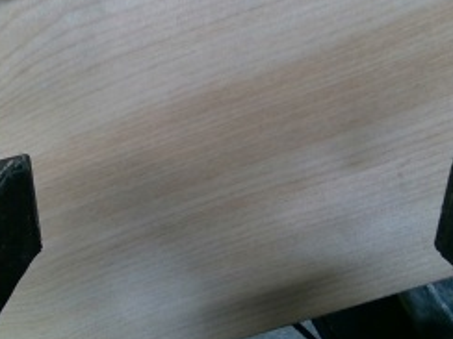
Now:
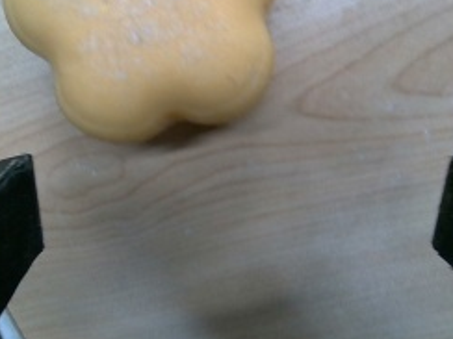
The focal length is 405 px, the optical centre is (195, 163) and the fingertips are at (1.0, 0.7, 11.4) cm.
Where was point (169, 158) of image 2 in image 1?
[8, 9]
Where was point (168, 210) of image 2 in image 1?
[21, 65]
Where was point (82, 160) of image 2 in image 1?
out of view
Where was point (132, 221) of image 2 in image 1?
out of view
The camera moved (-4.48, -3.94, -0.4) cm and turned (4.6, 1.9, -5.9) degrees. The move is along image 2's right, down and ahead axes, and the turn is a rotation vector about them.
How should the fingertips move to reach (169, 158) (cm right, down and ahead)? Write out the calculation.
In image 1: (8, 9)
Lens distortion: small
Corrected for the turn = (8, 9) rotated by (-4.6, -1.9, 5.9) degrees = (12, 25)
Parallax in x = 12 - 169 = -157 px
Pixels from centre = 12 - 195 = -183 px
Depth = (focal length * move right - pixels from centre * move ahead) / parallax = (405 * (-4.48) - (-183) * (-0.4)) / (-157) = (-1814.4 - 73.2) / (-157) = -1887.6 / (-157) = 12.0 cm
Right of the camera = (x - centre x) * depth / focal length = (169 - 195) * 12.0 / 405 = -0.8 cm
Down from the camera = (y - centre y) * depth / focal length = (158 - 163) * 12.0 / 405 = -0.1 cm
From the fingertips = (right, down, depth) - fingertips = (-0.8, -0.1, 12.0) - (1.0, 0.7, 11.4) = (-1.8, -0.8, 0.6) cm
Between the fingers? maybe
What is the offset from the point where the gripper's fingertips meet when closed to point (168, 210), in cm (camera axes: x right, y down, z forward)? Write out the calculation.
In image 1: (21, 65)
Lens distortion: small
Corrected for the turn = (21, 65) rotated by (-4.6, -1.9, 5.9) degrees = (18, 80)
Parallax in x = 18 - 168 = -150 px
Pixels from centre = 18 - 195 = -177 px
Depth = (focal length * move right - pixels from centre * move ahead) / parallax = (405 * (-4.48) - (-177) * (-0.4)) / (-150) = (-1814.4 - 70.8) / (-150) = -1885.2 / (-150) = 12.6 cm
Right of the camera = (x - centre x) * depth / focal length = (168 - 195) * 12.6 / 405 = -0.8 cm
Down from the camera = (y - centre y) * depth / focal length = (210 - 163) * 12.6 / 405 = 1.5 cm
From the fingertips = (right, down, depth) - fingertips = (-0.8, 1.5, 12.6) - (1.0, 0.7, 11.4) = (-1.8, 0.8, 1.2) cm
Between the fingers? maybe
